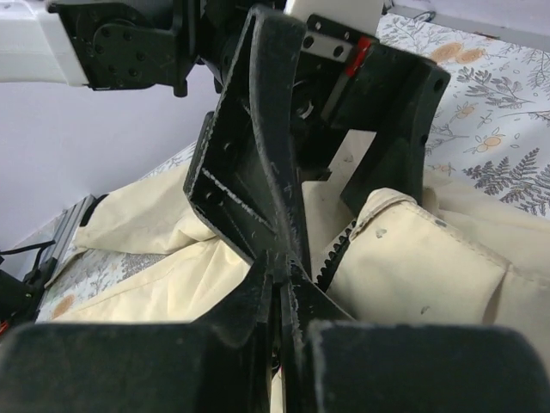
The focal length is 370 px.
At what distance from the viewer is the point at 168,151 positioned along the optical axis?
31.90 inches

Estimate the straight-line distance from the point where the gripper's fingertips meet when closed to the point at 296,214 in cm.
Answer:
1.9

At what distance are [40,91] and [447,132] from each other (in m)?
0.718

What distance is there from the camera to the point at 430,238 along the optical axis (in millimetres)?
131

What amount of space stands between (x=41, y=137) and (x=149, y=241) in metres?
0.449

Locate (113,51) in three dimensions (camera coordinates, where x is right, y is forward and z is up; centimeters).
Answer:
(-10.1, 23.4, 9.7)

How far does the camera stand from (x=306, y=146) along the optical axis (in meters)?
0.210

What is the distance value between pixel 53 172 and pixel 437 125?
0.765 metres

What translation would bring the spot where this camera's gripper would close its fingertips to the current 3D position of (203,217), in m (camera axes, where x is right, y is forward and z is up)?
(-0.036, 0.036, 0.015)

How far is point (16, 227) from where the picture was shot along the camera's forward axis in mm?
848

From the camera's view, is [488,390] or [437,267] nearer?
[488,390]

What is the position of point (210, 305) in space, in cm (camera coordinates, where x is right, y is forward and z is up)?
(-5.7, 32.6, -8.6)

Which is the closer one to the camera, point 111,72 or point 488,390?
point 488,390

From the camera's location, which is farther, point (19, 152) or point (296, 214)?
point (19, 152)

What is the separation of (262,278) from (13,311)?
1.980ft

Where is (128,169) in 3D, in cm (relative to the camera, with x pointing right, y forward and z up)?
(-32.1, 81.8, 8.2)

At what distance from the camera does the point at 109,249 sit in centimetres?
55.4

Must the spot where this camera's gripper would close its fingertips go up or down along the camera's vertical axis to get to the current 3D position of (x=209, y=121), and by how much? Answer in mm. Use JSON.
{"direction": "up", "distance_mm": 59}

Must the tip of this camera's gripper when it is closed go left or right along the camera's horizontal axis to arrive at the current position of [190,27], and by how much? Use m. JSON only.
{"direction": "left", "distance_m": 0.052}

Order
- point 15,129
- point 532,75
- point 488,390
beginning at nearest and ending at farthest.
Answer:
point 488,390 < point 532,75 < point 15,129

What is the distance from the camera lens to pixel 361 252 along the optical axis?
0.469 ft

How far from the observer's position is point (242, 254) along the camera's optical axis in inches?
6.93

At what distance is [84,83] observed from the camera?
0.258 meters

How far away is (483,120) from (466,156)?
49mm

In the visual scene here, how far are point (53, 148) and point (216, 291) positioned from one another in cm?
62.5

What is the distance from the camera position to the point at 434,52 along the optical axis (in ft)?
1.519

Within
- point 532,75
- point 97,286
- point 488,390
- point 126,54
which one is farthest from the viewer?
point 97,286
